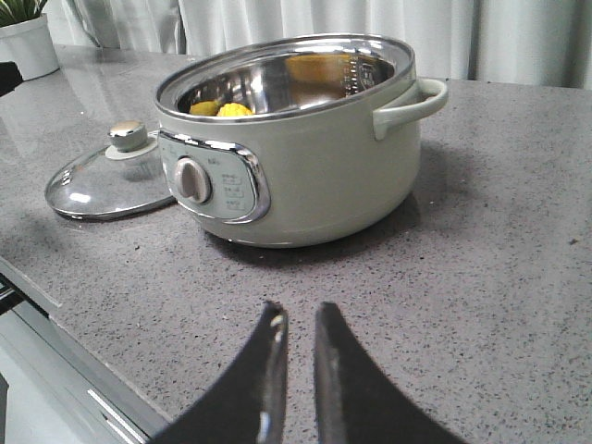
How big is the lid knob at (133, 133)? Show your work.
True span ≈ 4.5 cm
Edge pixels: (111, 141), (147, 129)
Apparent span = √((147 - 111)² + (141 - 129)²) = 38 px
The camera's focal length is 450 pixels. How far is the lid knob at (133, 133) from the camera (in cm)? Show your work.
Distance = focal length · true span / apparent span = 450 · 4.5 / 38 = 53.3 cm
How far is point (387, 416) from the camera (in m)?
0.068
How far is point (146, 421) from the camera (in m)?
0.316
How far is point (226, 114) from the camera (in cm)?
47.5
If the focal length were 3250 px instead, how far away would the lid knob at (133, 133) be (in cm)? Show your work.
Distance = focal length · true span / apparent span = 3250 · 4.5 / 38 = 384.9 cm
